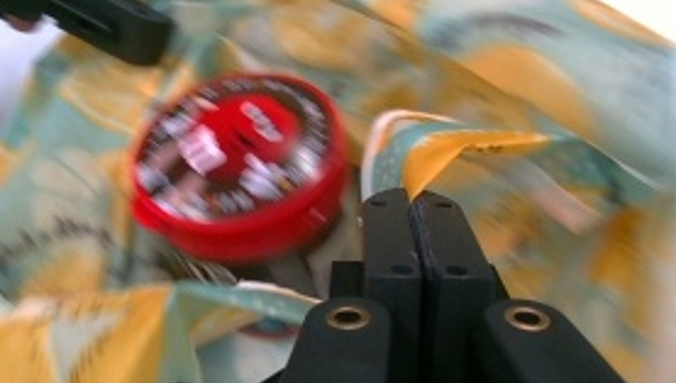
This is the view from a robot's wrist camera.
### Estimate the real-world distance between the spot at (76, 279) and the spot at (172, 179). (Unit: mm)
71 mm

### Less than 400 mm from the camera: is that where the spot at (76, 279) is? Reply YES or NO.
YES

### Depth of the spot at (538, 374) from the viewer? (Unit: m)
0.060 m

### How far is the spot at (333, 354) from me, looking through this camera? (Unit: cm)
6.4 cm

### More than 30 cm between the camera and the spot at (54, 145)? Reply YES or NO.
NO

